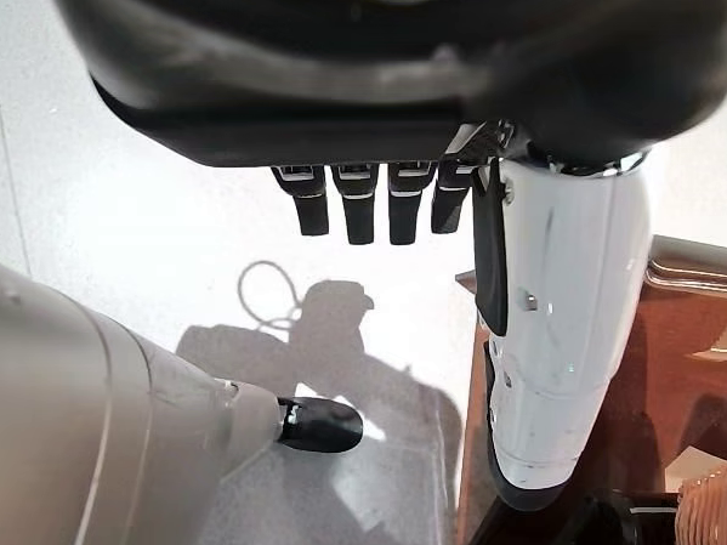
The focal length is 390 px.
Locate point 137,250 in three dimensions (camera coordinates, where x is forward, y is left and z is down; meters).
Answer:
(0.555, 0.310, -0.030)

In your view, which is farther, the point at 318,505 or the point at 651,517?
the point at 318,505

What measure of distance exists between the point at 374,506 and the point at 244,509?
15.4cm

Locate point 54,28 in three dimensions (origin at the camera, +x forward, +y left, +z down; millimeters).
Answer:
(651, 502, -397)

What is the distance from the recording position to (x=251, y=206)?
588mm

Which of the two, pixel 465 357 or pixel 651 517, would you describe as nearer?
pixel 651 517

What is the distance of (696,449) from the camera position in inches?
19.02

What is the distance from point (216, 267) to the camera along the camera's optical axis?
1.828 ft

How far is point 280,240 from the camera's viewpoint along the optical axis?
0.576m

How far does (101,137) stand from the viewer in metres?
0.601

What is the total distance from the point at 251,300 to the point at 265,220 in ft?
0.396

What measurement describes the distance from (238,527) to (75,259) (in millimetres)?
404

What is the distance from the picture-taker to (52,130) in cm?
59.6

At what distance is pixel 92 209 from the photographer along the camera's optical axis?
0.567 meters

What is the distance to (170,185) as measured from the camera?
1.930 feet

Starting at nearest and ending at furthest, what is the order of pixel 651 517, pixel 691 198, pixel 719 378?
pixel 651 517 → pixel 719 378 → pixel 691 198

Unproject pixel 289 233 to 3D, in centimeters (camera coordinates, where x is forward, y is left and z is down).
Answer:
(58.0, 10.8, -5.7)

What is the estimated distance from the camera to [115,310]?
0.530 meters

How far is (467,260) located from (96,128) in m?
0.593

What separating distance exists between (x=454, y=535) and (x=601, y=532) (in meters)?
0.279

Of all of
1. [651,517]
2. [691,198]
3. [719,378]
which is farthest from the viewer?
[691,198]

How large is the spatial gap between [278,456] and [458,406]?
0.239 metres
